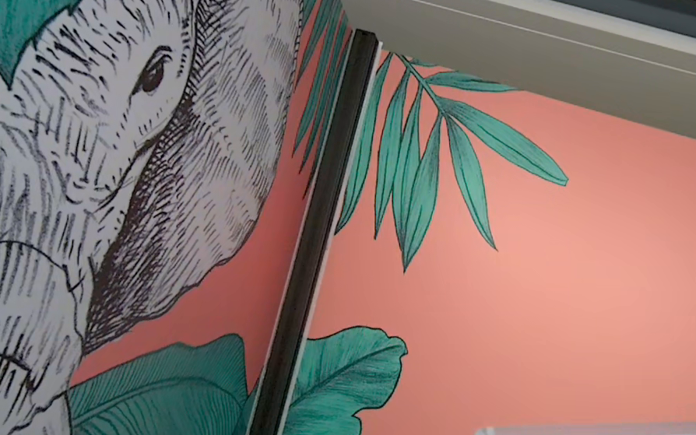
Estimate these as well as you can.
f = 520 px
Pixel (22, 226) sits 34.9 centimetres from the camera.
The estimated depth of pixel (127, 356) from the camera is 46.2 centimetres.
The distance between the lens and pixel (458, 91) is 78.0 centimetres.
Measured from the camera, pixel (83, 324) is 41.1 centimetres away.
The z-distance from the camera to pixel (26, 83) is 33.0 centimetres.
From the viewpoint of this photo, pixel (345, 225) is 79.5 centimetres away.
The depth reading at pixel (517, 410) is 70.3 centimetres.
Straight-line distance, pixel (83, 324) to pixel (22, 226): 8.9 centimetres.
